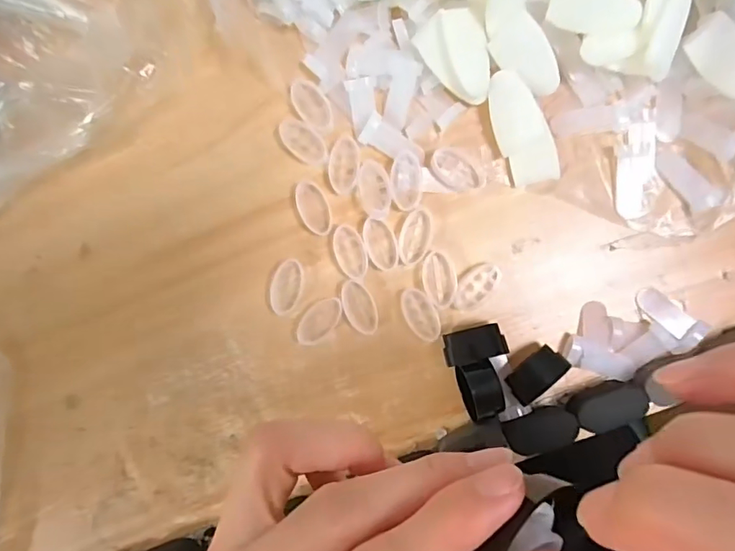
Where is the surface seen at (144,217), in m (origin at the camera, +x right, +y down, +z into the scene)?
(-0.134, -0.035, 0.294)

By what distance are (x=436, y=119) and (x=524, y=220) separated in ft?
0.25

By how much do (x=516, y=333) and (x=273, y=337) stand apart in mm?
141

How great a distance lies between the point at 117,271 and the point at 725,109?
0.35m

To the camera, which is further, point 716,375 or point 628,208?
point 628,208

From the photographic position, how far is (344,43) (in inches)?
11.17

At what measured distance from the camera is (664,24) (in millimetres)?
254

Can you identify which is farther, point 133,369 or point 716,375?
point 133,369

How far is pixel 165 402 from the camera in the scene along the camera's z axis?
0.964 ft

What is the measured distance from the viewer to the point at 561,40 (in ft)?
0.91

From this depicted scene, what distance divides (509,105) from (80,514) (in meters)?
0.35

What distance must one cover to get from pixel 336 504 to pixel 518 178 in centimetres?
21.5

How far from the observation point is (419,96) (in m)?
0.28

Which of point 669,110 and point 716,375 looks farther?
point 669,110

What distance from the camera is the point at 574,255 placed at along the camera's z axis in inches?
11.27

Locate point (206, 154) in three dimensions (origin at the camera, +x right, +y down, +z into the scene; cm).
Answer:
(-9.6, -7.2, 29.2)

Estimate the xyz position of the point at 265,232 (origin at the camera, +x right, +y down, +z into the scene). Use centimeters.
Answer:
(-6.1, -2.6, 29.4)

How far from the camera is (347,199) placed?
0.29 meters

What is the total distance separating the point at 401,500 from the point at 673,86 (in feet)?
0.89

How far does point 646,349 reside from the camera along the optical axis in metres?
0.28

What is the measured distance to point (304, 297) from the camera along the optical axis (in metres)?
0.29
